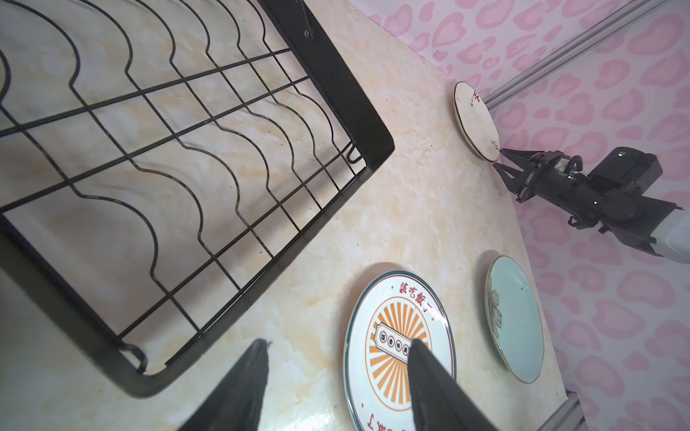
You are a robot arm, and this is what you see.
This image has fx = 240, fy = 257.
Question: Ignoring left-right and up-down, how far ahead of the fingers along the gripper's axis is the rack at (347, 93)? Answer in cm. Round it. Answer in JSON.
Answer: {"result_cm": 24}

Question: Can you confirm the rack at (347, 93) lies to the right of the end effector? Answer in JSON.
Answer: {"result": true}

